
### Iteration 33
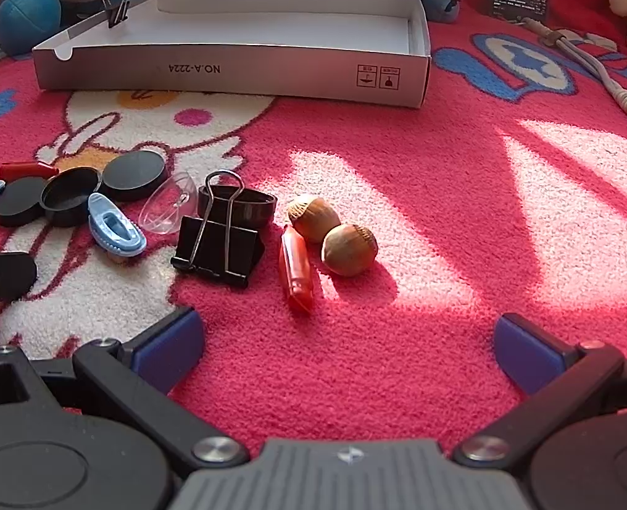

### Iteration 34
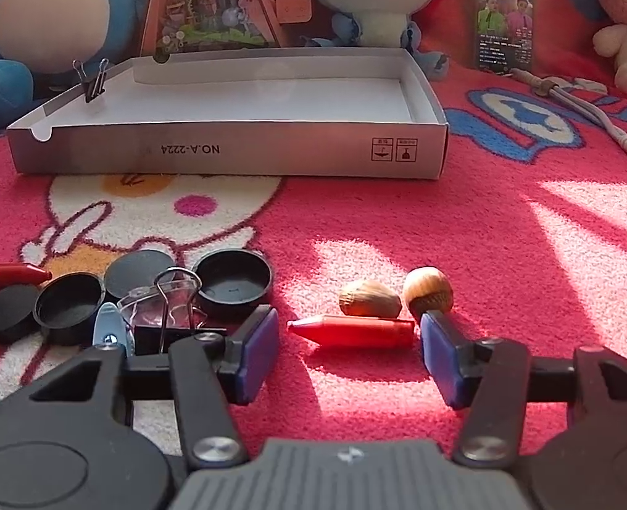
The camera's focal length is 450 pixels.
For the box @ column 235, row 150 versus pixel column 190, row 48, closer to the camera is the box @ column 235, row 150.
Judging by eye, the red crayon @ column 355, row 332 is 6.2in from the camera.
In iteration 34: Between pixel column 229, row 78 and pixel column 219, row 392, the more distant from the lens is pixel column 229, row 78.
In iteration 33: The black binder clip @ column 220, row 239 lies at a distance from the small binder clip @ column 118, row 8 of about 13.7in.
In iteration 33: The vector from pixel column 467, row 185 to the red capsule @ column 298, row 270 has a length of 4.1in.
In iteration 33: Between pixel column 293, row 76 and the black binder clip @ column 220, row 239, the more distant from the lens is pixel column 293, row 76.
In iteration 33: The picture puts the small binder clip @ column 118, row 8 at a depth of 14.9in.
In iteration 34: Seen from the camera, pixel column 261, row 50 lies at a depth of 17.1in.
